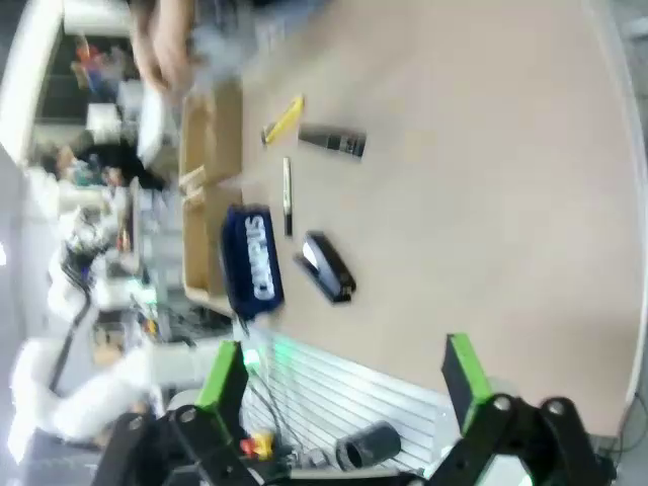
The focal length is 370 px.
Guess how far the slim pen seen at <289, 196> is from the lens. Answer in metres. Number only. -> 0.62
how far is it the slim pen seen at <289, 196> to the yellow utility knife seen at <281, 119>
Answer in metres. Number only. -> 0.15
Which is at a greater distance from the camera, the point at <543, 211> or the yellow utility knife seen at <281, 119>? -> yellow utility knife seen at <281, 119>
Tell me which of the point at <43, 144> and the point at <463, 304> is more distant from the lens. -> point at <43, 144>
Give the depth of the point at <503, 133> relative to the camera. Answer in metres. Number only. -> 0.32
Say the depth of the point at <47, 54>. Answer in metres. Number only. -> 3.61
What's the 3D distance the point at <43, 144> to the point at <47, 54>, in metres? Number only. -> 1.37
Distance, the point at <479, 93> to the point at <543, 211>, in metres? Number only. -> 0.14
